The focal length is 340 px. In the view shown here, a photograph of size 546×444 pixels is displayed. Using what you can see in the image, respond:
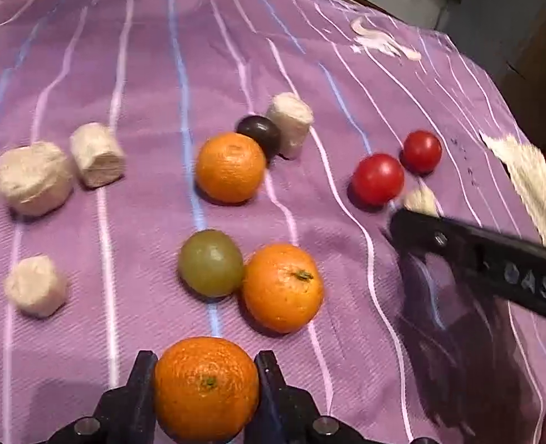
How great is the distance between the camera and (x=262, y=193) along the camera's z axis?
0.599 feet

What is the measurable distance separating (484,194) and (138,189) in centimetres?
29.0

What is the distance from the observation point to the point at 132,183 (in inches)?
6.33

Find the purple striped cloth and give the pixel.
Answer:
(152,63)

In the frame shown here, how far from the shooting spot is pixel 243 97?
0.727 ft

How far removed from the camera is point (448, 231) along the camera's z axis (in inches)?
5.28

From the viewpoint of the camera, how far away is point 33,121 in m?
0.156

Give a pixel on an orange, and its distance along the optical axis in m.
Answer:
(206,391), 0.090 m

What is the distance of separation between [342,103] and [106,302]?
228 millimetres

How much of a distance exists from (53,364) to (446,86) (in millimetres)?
522

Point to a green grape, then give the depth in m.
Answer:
[211, 262], 0.129 m

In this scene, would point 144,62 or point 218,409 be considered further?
point 144,62

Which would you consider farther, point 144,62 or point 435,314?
point 144,62

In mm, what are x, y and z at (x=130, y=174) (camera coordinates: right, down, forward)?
(-71, -26, 163)

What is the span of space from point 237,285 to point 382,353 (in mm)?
78

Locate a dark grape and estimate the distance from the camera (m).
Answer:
[259, 134], 0.179 m

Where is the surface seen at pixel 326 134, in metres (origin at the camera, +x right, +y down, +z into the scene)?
(0.038, -0.060, 0.231)

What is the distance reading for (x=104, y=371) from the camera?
10.8 centimetres

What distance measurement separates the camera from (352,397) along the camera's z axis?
13.3cm

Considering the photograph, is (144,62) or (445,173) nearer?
(144,62)

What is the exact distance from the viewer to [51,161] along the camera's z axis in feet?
0.415
